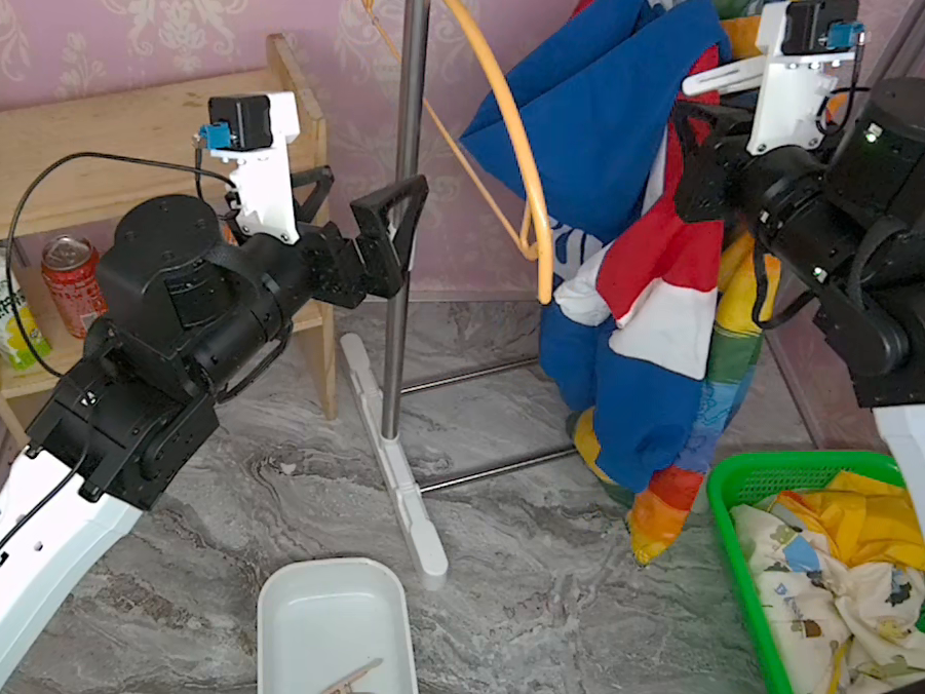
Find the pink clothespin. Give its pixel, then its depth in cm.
(341, 692), 83.8 cm
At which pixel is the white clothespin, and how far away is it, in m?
(286, 685), 0.852 m
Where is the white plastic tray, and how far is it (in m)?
(340, 676), 0.852 m
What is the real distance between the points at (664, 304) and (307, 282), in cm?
31.5
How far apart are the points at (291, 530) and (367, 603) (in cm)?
14.5
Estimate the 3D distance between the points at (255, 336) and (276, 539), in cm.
54.5
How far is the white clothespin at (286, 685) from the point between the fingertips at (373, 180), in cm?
57.8
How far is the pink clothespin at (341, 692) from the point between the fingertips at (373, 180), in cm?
56.7
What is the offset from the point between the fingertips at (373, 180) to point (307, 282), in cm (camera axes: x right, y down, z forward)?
-4.4, 8.3, -6.2
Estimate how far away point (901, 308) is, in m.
0.404
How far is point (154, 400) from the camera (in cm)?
43.5
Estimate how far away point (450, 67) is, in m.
0.951
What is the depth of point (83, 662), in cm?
87.0
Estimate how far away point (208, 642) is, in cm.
88.5
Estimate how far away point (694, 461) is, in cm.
74.7
